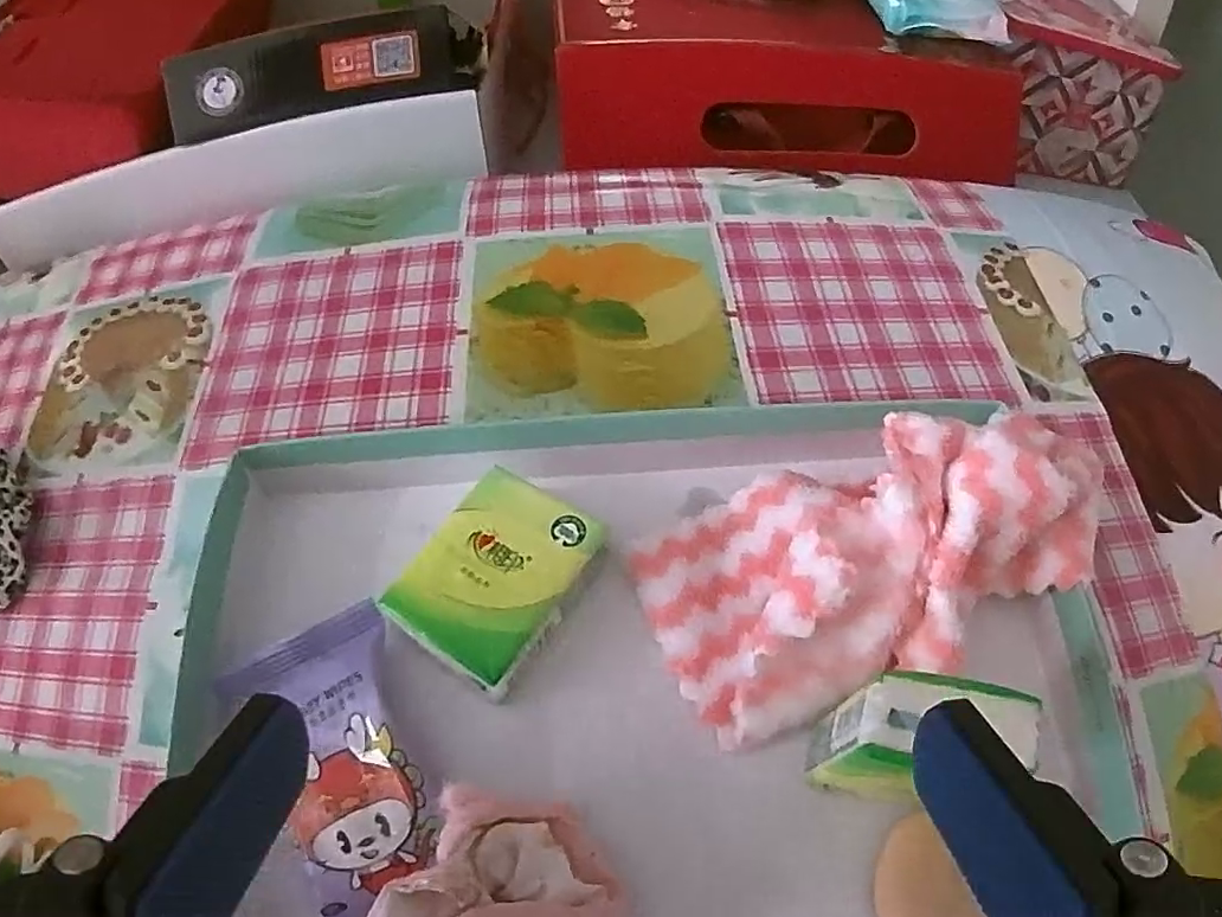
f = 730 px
**Sweeping the gripper from the image's right edge toward its left edge, which object does it meet first, the round beige puff or the green tissue pack at pixel (491, 583)?**
the round beige puff

**If the green tissue pack at pixel (491, 583) were shoved sideways into the small green-white pack at pixel (876, 737), which side of the green tissue pack at pixel (491, 583) would take the hit, right or left, as the camera sees it?**
right

**Suppose the small green-white pack at pixel (876, 737) is pushed on its left side, camera view. Does it slide toward the purple wipes packet at pixel (343, 778)?**
no

**If the two vertical halves of the frame changed places, would the round beige puff be found to the left of the centre line?**
yes

